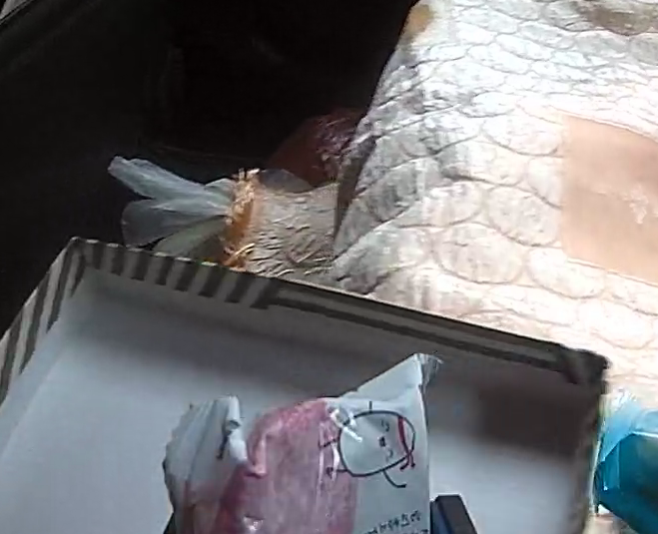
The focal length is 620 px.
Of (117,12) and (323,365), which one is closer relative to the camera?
(323,365)

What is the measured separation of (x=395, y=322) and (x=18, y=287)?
0.788 feet

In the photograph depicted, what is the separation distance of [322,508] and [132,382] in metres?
0.173

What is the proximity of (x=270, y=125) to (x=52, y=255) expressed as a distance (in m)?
0.391

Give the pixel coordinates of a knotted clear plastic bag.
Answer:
(167, 207)

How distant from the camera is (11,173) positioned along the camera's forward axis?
29.8 centimetres

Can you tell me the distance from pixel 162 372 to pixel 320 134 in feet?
1.582

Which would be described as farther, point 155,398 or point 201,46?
point 201,46

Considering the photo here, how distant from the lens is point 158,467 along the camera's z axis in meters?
0.215

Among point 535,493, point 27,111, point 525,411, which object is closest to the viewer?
point 535,493

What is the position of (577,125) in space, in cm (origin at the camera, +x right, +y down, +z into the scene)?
(14.2, -8.5, 32.7)

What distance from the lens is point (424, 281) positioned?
0.261 metres

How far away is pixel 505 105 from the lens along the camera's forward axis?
0.334 m

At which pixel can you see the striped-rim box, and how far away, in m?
[227, 291], 0.239 m

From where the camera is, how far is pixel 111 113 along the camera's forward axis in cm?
40.2

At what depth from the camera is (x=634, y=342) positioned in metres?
0.257

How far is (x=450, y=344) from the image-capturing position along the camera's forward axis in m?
0.214

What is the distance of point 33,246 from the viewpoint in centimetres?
34.2

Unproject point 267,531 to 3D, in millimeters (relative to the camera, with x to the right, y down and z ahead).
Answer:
(-9, 37, 80)
